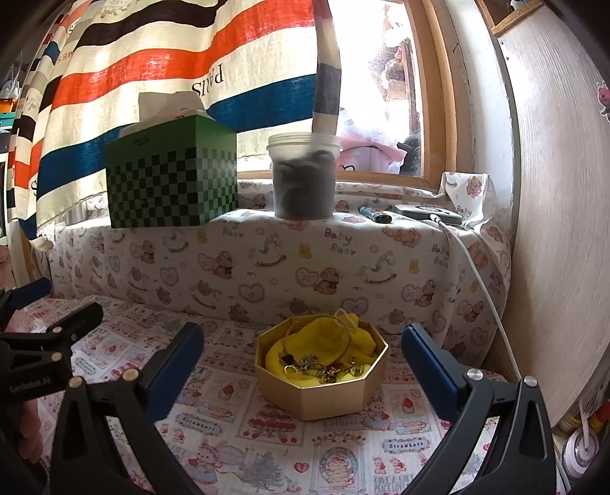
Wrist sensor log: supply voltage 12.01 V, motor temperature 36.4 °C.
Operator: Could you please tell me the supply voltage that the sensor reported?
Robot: The supply voltage is 12.01 V.
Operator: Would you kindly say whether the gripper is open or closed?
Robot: It is open.
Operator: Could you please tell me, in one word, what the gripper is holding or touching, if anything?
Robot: Nothing
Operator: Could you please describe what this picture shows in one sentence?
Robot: An open-topped box with yellow fabric and jewellery-like items sits on a patterned cloth, in front of a cloth-covered ledge and a window with a striped curtain.
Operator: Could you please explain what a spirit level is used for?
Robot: A spirit level is used to check whether a surface is perfectly horizontal or vertical.
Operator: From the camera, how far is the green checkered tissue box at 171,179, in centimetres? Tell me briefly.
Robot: 23.4 cm.
